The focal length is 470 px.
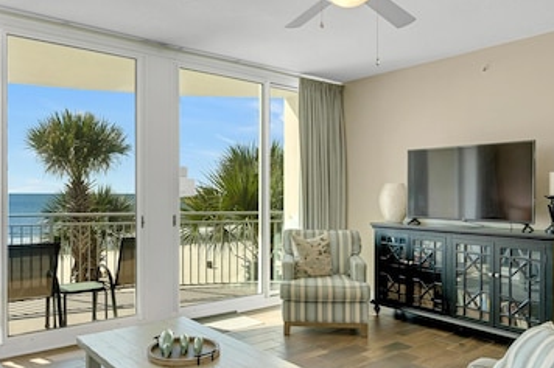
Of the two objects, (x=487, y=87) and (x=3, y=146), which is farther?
(x=487, y=87)

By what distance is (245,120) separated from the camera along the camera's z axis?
520 centimetres

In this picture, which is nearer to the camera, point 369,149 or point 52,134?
point 52,134

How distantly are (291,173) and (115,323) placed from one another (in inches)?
104

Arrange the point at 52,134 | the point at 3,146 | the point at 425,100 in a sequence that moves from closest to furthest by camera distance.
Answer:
the point at 3,146 < the point at 52,134 < the point at 425,100

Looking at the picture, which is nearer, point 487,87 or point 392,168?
point 487,87

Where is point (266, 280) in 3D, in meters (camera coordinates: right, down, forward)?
(-0.12, 1.07, 5.12)

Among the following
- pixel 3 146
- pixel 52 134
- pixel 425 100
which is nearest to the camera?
pixel 3 146

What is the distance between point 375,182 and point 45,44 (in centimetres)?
357

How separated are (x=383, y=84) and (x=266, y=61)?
1390 millimetres

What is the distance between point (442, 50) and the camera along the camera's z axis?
4.44 m

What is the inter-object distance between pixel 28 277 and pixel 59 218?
2.03 ft

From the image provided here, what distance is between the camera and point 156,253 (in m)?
4.17

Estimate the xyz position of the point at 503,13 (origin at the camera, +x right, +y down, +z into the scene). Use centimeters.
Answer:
(164, -124, 353)

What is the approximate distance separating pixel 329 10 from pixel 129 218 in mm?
2455

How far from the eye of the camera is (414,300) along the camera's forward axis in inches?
174

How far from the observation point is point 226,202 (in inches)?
205

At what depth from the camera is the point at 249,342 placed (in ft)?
12.5

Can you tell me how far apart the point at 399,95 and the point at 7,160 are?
12.5ft

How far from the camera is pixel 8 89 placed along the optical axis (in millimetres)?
3452

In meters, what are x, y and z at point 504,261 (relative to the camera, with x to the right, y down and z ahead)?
(1.82, 0.63, 3.80)

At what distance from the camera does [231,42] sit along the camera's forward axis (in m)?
4.17

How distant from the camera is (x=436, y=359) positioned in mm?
3472
